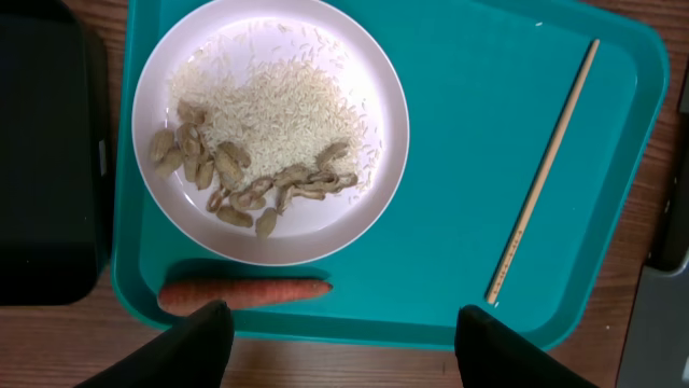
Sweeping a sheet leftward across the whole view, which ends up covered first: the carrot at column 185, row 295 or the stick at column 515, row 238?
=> The stick
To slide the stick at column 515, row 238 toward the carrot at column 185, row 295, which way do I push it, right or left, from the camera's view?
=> Left
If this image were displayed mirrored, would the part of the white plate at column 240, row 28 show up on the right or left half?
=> Right
